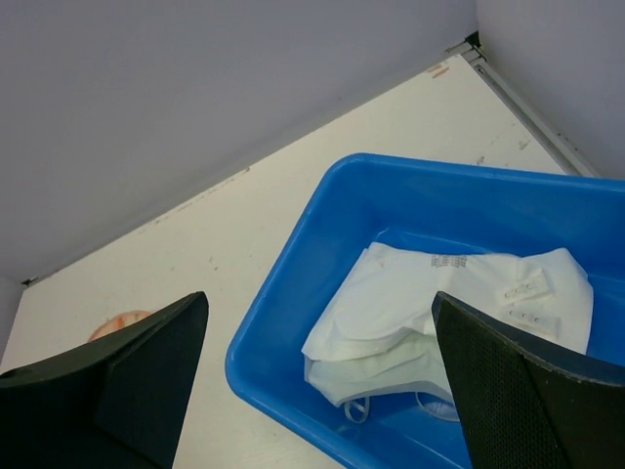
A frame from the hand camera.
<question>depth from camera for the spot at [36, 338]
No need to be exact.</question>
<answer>The photo places the spot at [36, 338] at a depth of 32 inches.</answer>
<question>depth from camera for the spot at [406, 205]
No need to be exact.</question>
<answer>The photo places the spot at [406, 205] at a depth of 19 inches.</answer>
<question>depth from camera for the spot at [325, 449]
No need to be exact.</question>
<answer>The photo places the spot at [325, 449] at a depth of 13 inches.</answer>
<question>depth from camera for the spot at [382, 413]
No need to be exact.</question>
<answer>The photo places the spot at [382, 413] at a depth of 17 inches.</answer>
